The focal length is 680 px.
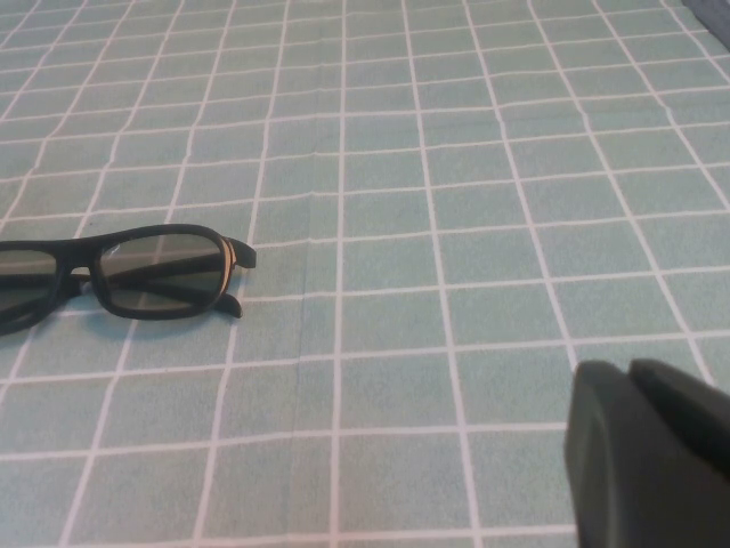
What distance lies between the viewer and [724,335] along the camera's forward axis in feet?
0.921

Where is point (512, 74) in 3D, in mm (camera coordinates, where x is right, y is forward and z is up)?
(104, 458, 137)

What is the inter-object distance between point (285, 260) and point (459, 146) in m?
0.132

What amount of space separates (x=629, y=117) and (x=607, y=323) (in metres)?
0.173

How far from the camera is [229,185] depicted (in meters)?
0.394

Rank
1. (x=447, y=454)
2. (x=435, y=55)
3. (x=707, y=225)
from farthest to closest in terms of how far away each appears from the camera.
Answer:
1. (x=435, y=55)
2. (x=707, y=225)
3. (x=447, y=454)

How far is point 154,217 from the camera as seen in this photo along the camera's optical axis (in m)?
0.378

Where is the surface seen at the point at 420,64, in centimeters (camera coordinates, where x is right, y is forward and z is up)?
(4.5, 48.1, 15.2)

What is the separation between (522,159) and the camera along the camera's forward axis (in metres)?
0.386

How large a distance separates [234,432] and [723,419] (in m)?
0.204

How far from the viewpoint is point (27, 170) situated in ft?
1.402

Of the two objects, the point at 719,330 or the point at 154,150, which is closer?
the point at 719,330

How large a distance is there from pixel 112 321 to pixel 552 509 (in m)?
0.208

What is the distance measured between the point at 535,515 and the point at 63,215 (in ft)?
0.973

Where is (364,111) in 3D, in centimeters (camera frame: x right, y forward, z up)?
(0.6, 44.1, 10.9)

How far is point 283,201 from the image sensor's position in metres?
0.377

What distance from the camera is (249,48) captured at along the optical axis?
0.529 m

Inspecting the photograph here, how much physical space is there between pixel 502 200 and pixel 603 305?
0.283 ft

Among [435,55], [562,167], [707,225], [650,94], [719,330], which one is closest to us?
[719,330]

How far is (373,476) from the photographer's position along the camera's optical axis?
247 mm

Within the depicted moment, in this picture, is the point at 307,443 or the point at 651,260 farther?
the point at 651,260

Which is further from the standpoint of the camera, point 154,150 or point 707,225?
point 154,150

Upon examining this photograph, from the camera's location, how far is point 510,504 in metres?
0.235
